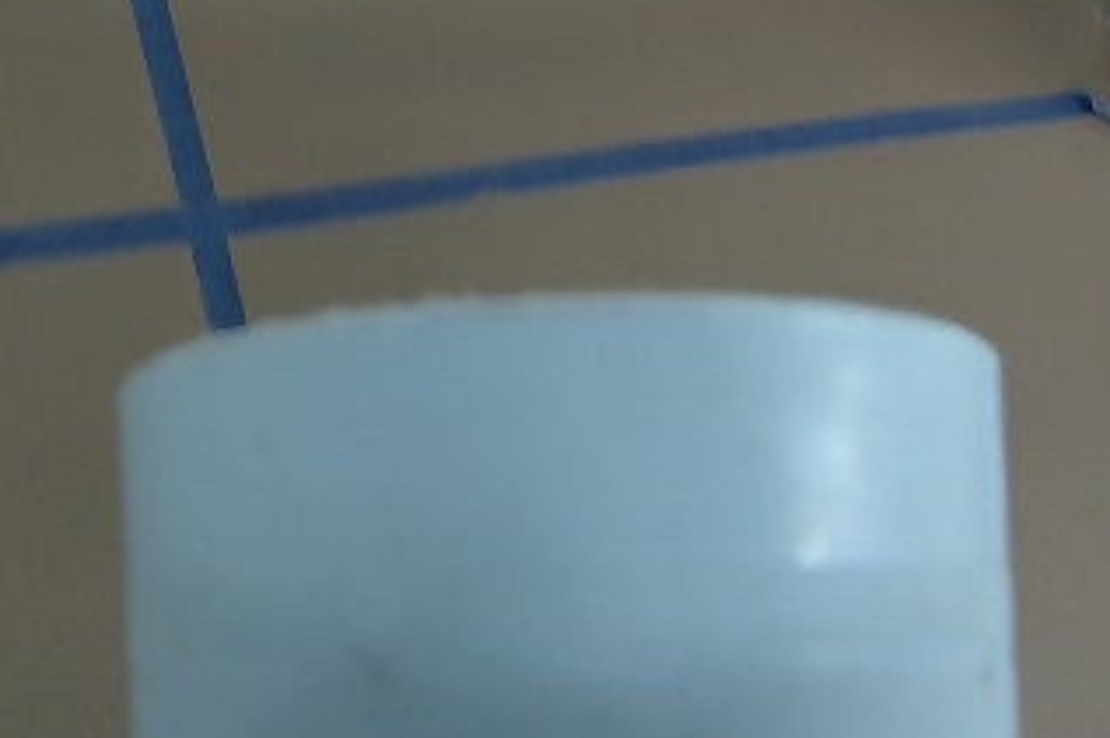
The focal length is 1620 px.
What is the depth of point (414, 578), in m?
0.11
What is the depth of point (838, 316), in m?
0.12
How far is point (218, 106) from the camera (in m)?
0.42
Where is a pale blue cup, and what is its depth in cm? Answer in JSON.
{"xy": [572, 624], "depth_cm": 10.7}
